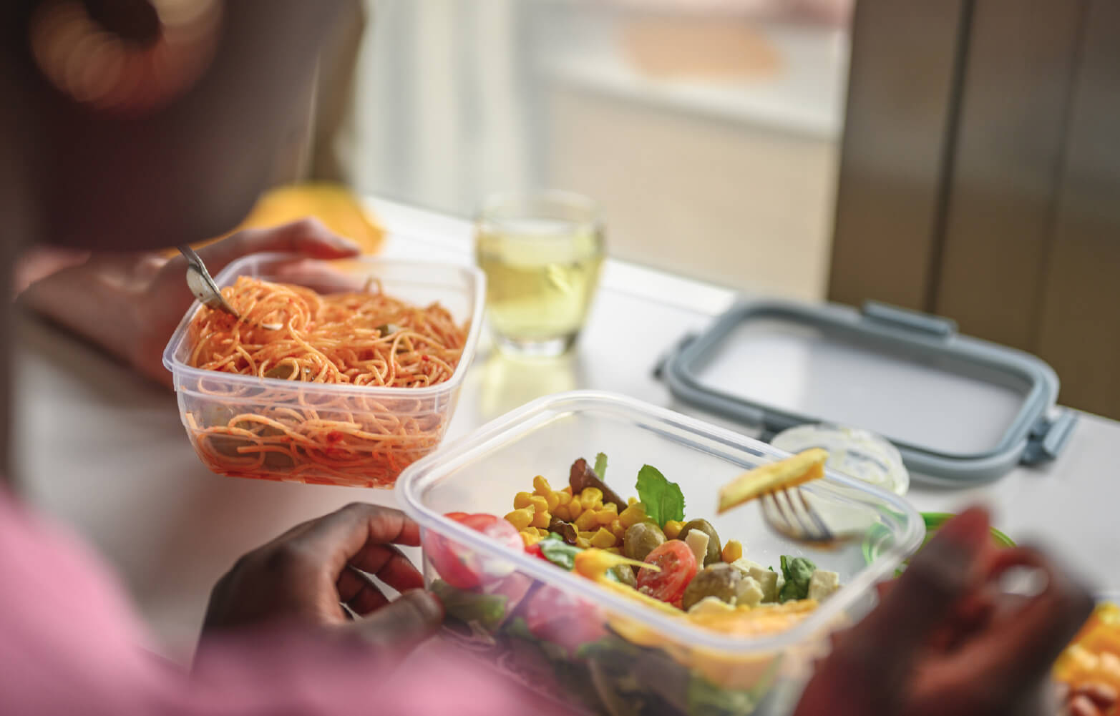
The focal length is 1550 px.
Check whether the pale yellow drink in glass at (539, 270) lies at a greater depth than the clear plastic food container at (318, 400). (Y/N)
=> Y.
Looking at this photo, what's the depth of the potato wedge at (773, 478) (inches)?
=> Looking through the camera, the potato wedge at (773, 478) is about 24.0 inches away.
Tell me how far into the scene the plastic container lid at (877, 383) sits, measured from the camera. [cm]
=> The estimated depth of the plastic container lid at (877, 383) from the camera is 83.6 centimetres.
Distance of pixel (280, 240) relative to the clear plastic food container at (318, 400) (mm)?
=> The distance from the clear plastic food container at (318, 400) to pixel (280, 240) is 151 millimetres.
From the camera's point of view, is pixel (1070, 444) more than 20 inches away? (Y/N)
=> Y.
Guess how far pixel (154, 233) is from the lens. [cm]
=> The depth of pixel (154, 233) is 52.4 centimetres.
